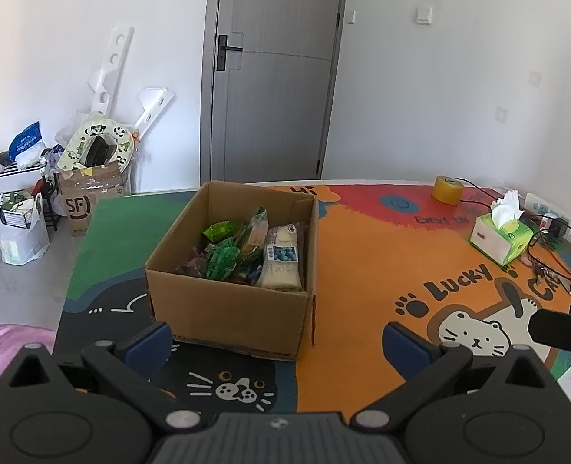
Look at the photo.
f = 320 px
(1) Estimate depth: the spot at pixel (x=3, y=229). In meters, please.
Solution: ~1.3 m.
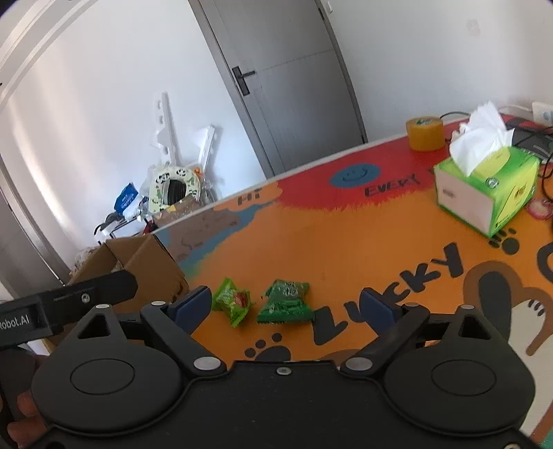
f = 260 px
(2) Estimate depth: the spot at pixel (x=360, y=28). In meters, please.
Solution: ~1.1 m.
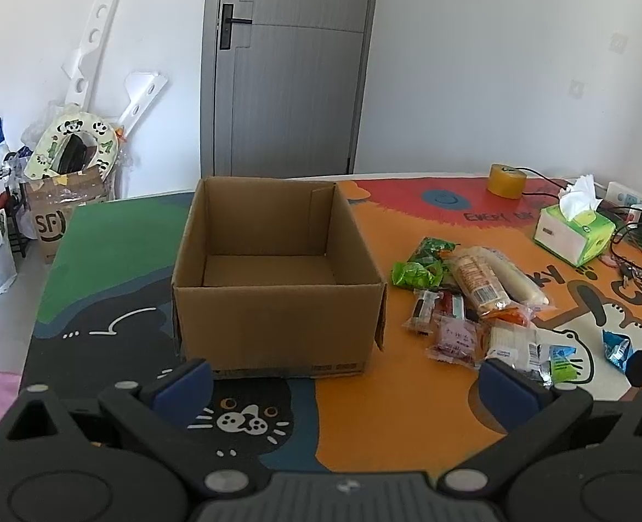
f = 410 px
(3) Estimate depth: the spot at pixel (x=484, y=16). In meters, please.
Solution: ~1.2 m.
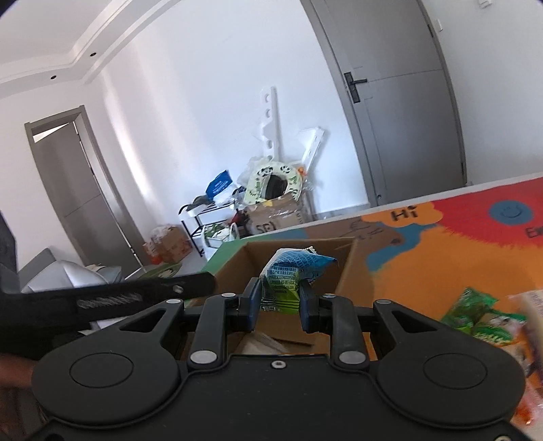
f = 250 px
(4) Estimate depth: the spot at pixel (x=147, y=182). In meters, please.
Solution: ~2.4 m.
